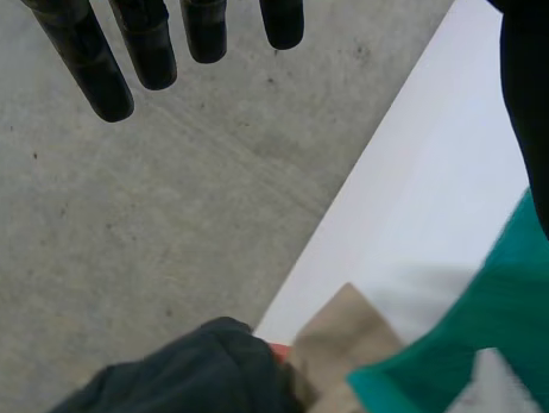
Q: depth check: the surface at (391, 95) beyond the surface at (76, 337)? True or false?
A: true
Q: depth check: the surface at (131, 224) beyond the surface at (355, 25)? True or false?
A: false
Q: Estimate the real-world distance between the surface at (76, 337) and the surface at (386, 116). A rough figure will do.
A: Straight line: 18 in.
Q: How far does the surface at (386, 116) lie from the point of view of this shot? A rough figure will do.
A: Depth: 25 in.
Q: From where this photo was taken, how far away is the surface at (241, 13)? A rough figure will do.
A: Its depth is about 23 in.
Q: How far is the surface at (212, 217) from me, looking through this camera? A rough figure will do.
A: I'd estimate 22 in.
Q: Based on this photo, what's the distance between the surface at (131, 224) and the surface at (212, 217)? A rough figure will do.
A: 4 in
